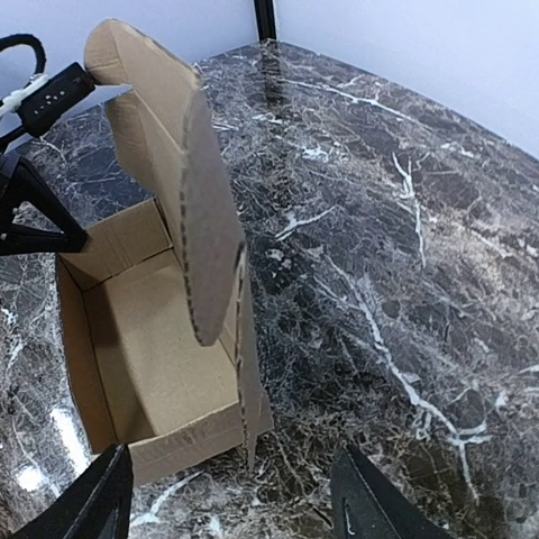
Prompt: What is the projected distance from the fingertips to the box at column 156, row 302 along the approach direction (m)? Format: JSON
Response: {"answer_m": 0.188}

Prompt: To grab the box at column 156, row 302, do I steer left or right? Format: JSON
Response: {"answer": "left"}

